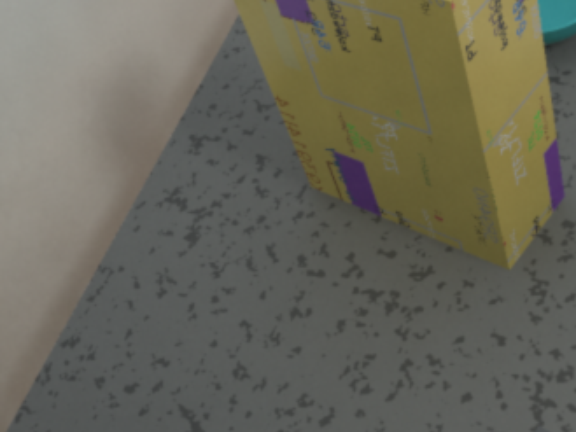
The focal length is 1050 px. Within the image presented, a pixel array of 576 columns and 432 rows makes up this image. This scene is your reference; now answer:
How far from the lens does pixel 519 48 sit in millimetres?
554

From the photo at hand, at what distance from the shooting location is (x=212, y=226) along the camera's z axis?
0.738 metres

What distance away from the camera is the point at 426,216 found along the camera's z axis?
657mm

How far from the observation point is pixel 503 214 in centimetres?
60.8

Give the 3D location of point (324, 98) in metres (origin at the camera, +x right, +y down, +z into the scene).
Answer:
(0.022, -0.070, 0.630)

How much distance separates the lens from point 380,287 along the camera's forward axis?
2.170 feet

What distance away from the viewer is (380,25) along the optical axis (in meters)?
0.538

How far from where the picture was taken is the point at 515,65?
55.7cm

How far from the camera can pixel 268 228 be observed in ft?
2.367

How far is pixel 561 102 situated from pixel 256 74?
0.240 m

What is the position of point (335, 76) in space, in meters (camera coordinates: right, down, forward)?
(0.027, -0.080, 0.603)

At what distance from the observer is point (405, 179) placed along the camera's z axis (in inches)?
25.19

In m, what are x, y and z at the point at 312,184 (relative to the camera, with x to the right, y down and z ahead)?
(0.017, -0.022, 0.729)
